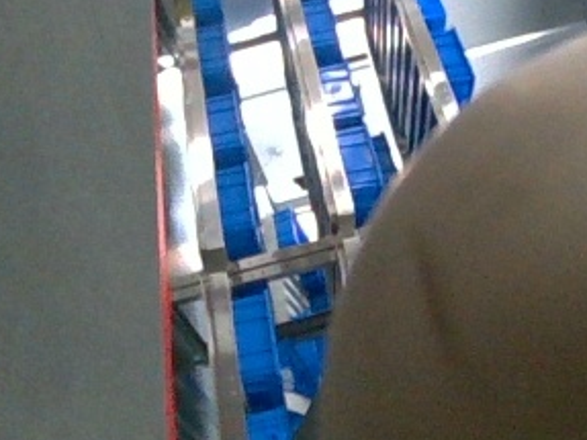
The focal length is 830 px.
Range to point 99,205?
Maybe 0.696 meters.
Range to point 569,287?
Maybe 0.069 meters.
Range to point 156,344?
Maybe 0.751 meters.
